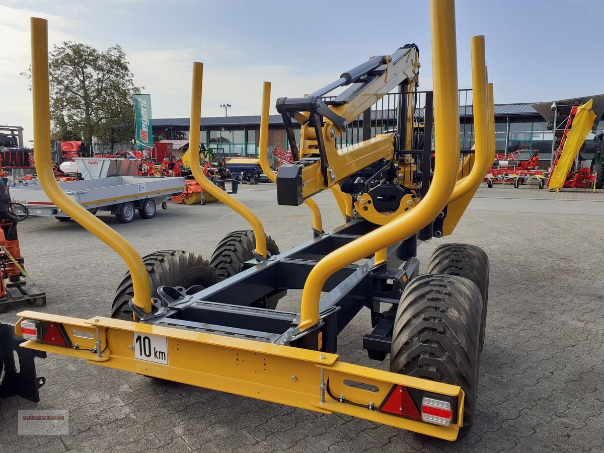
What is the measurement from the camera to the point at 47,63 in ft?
8.30

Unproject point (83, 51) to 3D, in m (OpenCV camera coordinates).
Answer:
(-17.78, -14.26, 37.88)

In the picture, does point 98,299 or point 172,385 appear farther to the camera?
point 98,299

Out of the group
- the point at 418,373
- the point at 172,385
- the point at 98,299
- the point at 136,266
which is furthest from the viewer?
the point at 98,299

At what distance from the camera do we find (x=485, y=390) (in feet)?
11.4

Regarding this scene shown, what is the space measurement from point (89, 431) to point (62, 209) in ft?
4.74

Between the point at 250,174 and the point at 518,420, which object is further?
the point at 250,174

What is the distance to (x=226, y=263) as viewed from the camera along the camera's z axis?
4.60 m

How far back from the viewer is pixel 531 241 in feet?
30.8

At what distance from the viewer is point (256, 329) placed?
3.05 meters

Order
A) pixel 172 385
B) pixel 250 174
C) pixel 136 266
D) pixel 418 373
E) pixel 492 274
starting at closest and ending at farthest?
pixel 418 373
pixel 136 266
pixel 172 385
pixel 492 274
pixel 250 174

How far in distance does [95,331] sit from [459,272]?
9.38 ft

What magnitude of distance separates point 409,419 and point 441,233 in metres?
3.25

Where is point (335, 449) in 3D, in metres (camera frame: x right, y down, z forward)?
(0.20, 1.33, 2.78)

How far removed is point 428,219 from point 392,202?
2796 mm

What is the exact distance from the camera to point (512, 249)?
8570 mm

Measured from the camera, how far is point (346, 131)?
3748 millimetres

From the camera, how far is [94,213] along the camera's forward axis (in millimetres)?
12898

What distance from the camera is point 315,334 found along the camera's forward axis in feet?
8.64

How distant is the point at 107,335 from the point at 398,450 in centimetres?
185

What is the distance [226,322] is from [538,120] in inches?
1290

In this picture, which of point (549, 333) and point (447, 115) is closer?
point (447, 115)

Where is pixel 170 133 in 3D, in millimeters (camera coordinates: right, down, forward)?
(-12267, -8735, 43594)
